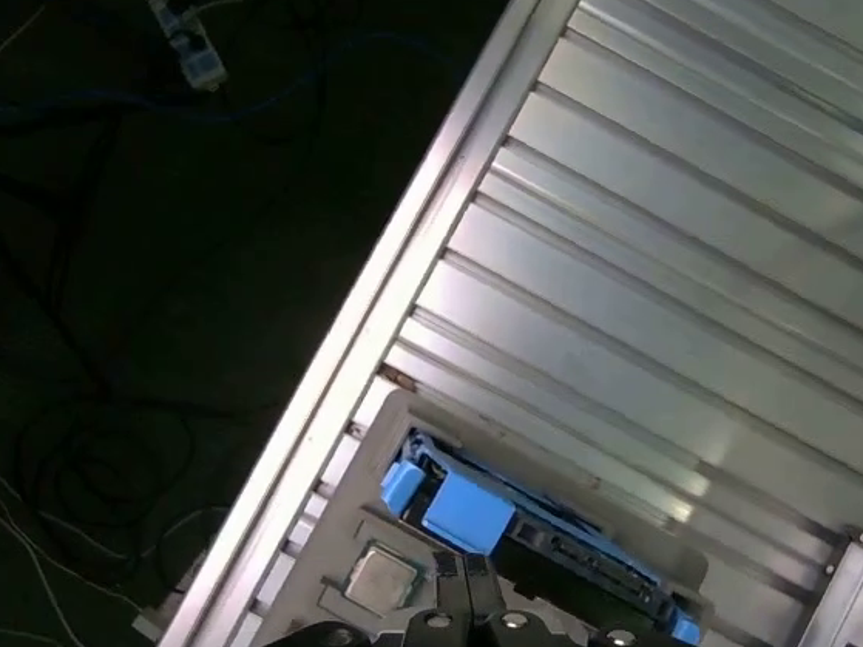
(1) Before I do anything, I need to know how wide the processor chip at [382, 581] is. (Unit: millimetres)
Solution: approx. 35 mm
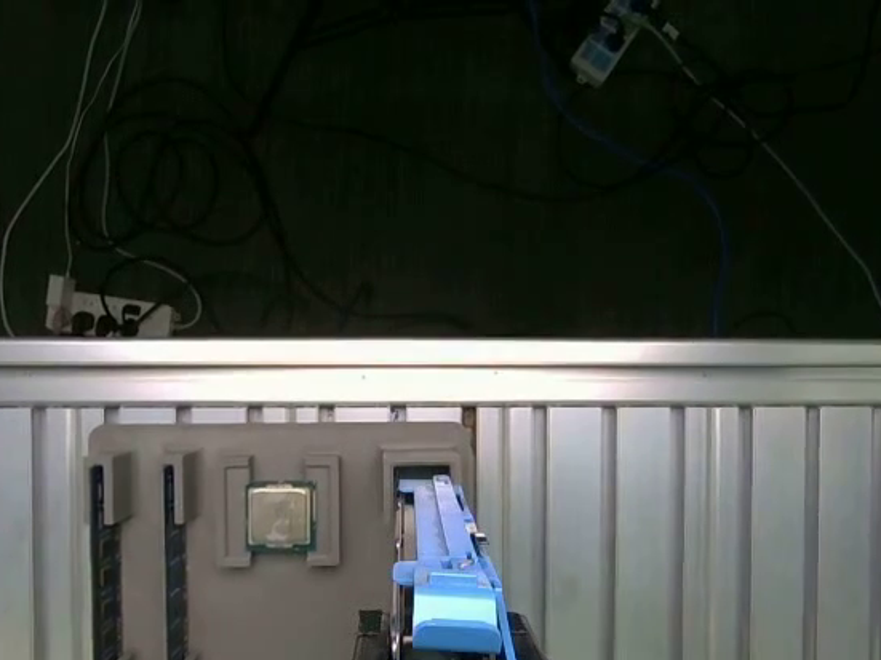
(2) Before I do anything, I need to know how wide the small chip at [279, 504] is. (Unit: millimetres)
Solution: approx. 34 mm
